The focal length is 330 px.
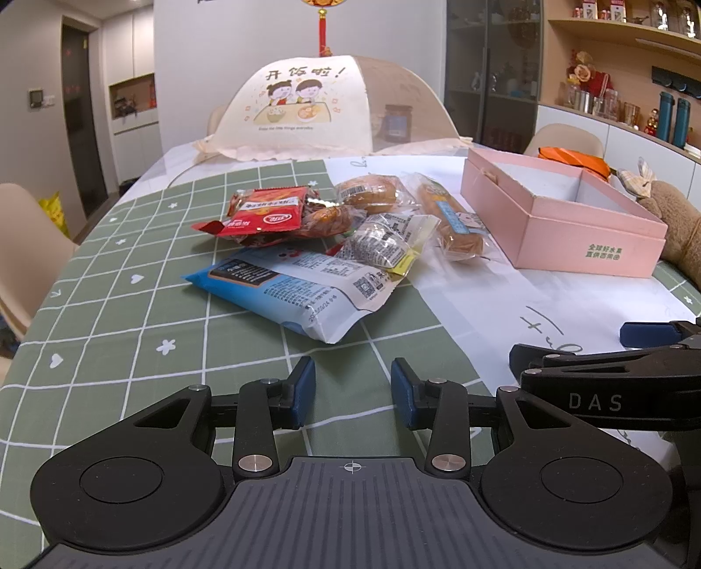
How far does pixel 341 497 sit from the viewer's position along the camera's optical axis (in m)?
0.051

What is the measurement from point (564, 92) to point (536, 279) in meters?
1.556

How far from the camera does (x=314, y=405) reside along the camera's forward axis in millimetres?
155

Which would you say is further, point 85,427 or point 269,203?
point 269,203

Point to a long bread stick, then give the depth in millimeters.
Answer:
(451, 221), 260 millimeters

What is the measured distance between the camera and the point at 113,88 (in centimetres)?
261.3

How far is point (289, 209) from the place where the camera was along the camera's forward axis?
0.261m

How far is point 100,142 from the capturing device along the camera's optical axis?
2706 millimetres

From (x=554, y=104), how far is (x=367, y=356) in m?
1.666

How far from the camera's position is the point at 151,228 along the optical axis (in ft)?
1.101

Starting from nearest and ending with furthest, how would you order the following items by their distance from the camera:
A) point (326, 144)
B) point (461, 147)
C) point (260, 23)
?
1. point (326, 144)
2. point (461, 147)
3. point (260, 23)

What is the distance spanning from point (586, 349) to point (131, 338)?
314 mm

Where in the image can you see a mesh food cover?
(316, 110)

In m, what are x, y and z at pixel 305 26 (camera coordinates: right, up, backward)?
(-0.266, 1.519, -1.420)

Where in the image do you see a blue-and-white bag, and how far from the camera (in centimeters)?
(298, 293), 19.3 centimeters

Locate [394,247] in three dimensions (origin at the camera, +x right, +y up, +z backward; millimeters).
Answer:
(33, 32, -246)

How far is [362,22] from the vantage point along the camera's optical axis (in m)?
1.492

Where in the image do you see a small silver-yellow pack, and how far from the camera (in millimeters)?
(386, 245), 247 millimeters

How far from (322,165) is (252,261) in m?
0.284

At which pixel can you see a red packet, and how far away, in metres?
[263, 212], 0.257 metres

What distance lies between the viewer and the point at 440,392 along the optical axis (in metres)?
0.096

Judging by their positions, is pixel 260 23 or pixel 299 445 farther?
pixel 260 23

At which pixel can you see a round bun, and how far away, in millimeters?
(373, 193), 315 millimeters
